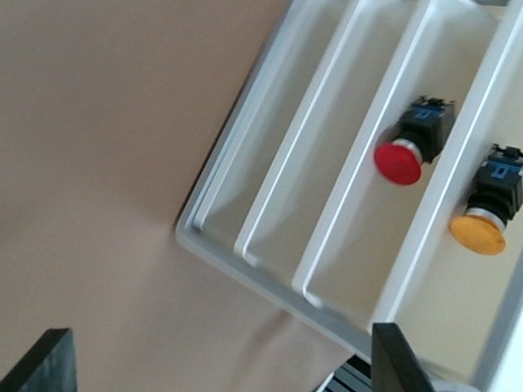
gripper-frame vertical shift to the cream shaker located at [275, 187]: Not visible
